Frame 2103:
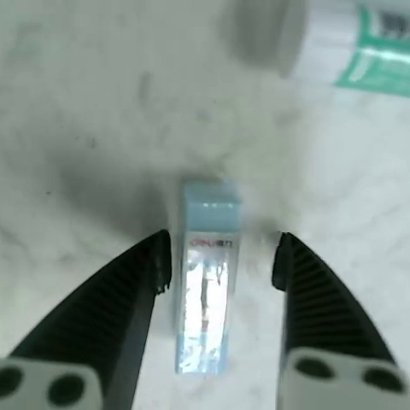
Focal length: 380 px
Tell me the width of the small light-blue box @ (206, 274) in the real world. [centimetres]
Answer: The real-world width of the small light-blue box @ (206, 274) is close to 1.8 cm.
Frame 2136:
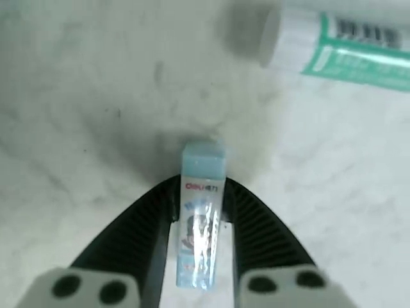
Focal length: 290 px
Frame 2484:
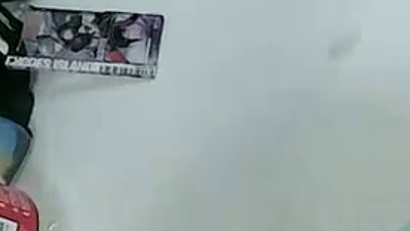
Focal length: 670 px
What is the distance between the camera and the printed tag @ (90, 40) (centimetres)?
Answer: In camera coordinates, the printed tag @ (90, 40) has a depth of 48.6 cm.
